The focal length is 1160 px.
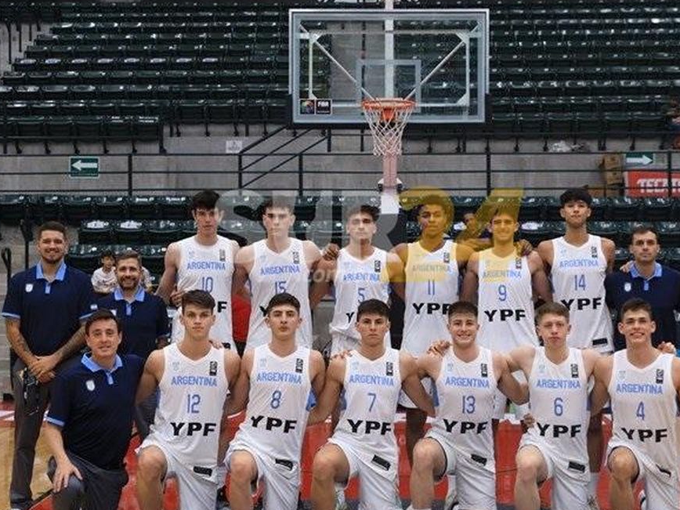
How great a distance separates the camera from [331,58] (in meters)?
13.9

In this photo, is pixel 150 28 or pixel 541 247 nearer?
pixel 541 247

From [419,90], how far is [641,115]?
5691 millimetres

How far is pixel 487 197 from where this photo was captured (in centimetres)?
1480

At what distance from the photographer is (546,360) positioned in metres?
6.42

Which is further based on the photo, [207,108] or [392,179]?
[207,108]

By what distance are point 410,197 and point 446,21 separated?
2.69m

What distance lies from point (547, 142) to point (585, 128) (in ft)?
2.09

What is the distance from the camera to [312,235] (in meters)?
13.9

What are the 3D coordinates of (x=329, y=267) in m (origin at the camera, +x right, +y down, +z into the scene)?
(-0.07, 0.08, 7.35)

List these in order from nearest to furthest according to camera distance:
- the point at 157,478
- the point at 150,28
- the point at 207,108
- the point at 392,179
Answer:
1. the point at 157,478
2. the point at 392,179
3. the point at 207,108
4. the point at 150,28

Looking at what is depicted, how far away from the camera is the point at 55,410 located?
610 centimetres

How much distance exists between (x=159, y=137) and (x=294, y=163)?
6.97 ft

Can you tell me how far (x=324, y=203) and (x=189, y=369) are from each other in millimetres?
8902

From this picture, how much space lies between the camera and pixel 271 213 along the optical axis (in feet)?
24.3

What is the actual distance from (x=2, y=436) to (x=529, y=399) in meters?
5.56

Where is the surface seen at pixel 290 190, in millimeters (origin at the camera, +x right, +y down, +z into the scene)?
(-717, -928, 16758)

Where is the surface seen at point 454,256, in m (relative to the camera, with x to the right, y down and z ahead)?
(0.74, 0.01, 7.45)

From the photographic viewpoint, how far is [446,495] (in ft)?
24.1

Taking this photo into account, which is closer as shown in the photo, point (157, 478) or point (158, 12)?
point (157, 478)

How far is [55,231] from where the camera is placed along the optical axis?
6.98 meters

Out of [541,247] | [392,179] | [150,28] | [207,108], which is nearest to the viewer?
[541,247]

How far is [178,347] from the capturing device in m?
6.36
